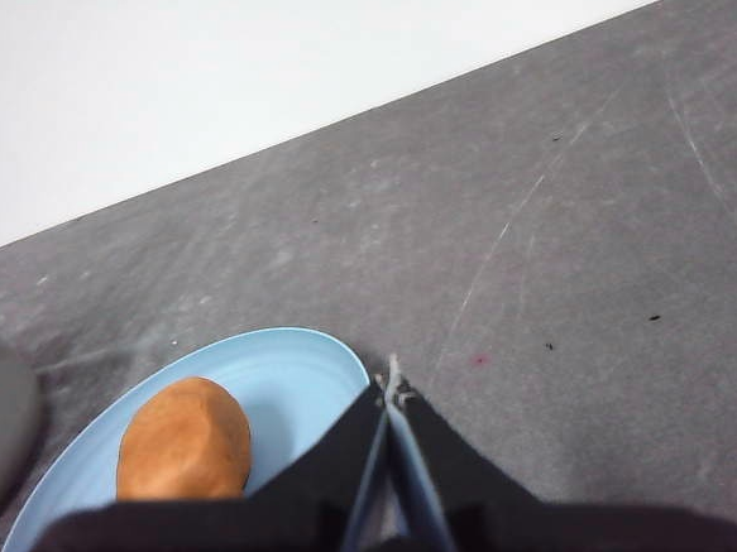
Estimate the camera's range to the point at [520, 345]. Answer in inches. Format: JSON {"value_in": 11.7}
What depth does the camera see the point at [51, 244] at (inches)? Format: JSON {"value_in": 31.2}
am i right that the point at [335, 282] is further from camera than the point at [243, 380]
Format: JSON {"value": true}
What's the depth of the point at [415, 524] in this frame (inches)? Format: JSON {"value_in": 3.7}
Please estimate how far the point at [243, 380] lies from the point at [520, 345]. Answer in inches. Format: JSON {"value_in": 6.7}
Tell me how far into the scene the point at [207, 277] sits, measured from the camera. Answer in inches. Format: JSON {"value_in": 20.3}
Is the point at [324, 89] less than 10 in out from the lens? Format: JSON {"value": false}
